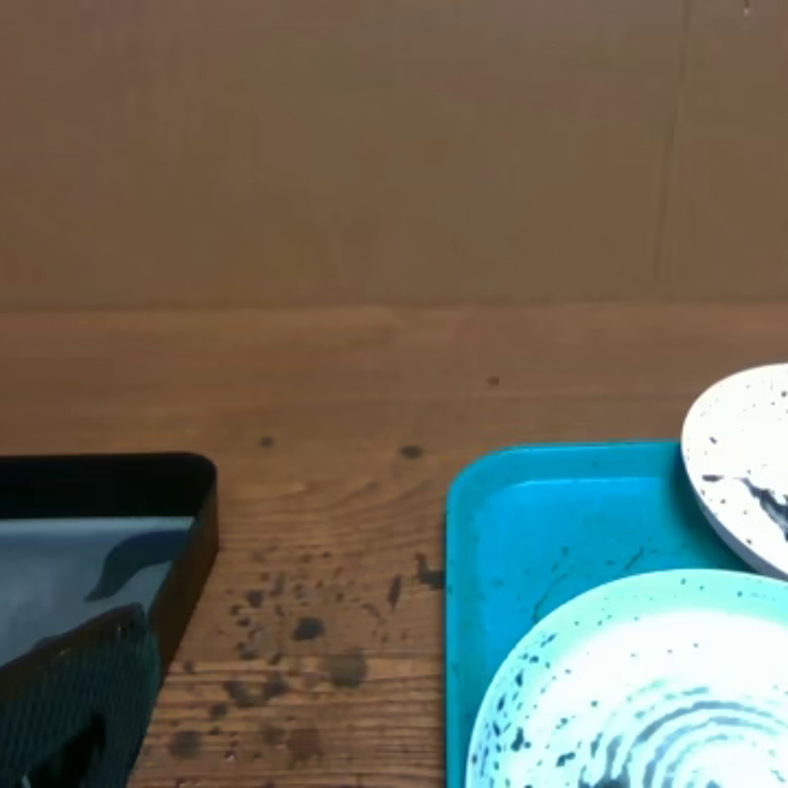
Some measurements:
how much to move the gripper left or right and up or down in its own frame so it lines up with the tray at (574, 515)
right 1.5 inches, then down 5.7 inches
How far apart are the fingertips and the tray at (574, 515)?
10.8 inches
